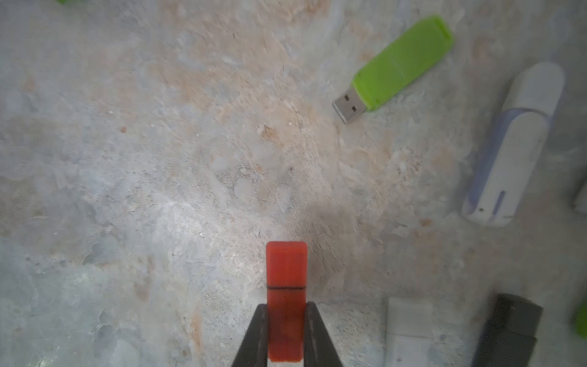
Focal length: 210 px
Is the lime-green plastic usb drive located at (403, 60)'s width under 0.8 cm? No.
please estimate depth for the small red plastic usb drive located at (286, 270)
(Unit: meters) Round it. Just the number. 0.08
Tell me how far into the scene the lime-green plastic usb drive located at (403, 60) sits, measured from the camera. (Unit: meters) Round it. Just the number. 0.10
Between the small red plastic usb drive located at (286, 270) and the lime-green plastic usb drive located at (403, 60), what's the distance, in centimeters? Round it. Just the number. 10
